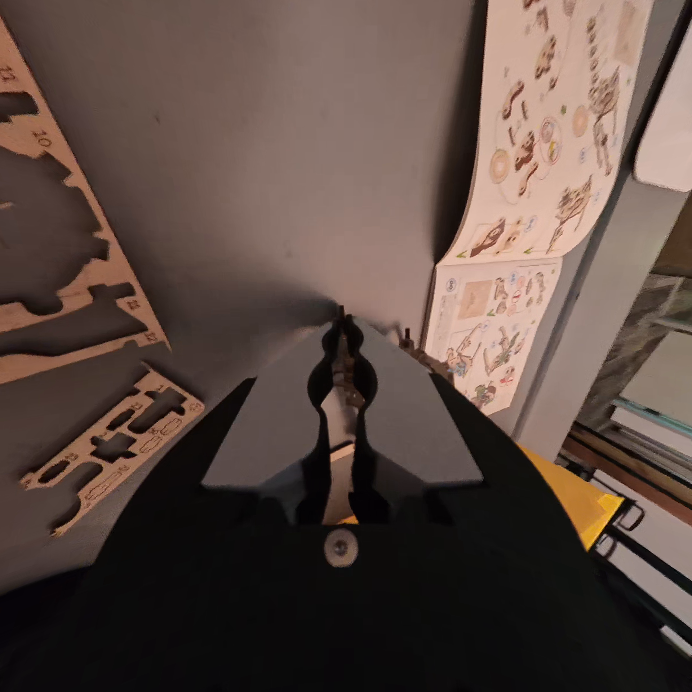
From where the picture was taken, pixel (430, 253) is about 173 mm away.
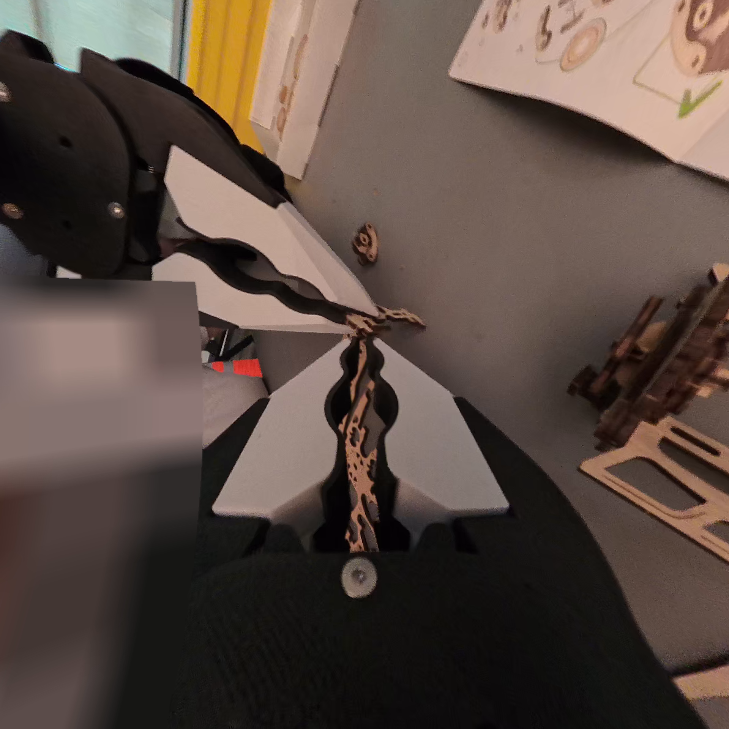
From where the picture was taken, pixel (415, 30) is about 213 mm away.
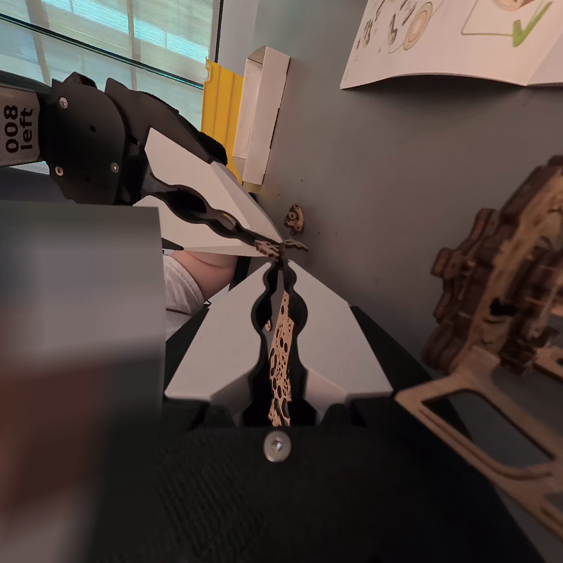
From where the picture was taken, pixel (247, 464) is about 47 mm away.
